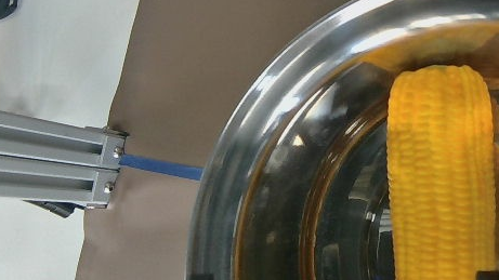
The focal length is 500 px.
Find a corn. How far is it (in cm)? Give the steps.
Location: (441, 147)
Endpoints: (392, 218), (495, 215)
Size in the image = √((495 - 392)² + (218 - 215)²) = 103 px
Physical size ≈ 4.3 cm
Depth = focal length × physical size / size in the image = 500 × 4.3 / 103 = 20.9 cm
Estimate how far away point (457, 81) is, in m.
0.22
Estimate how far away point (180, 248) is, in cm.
39.1
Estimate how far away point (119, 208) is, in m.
0.43
